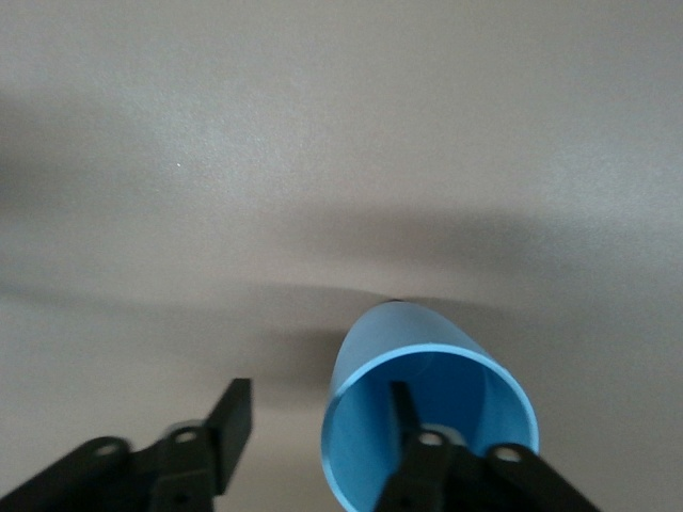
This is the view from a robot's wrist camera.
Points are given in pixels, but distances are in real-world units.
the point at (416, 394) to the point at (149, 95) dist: 8.1 inches.
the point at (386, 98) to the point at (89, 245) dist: 7.0 inches.
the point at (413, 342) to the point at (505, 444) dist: 1.5 inches.
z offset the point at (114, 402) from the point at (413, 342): 4.2 inches.
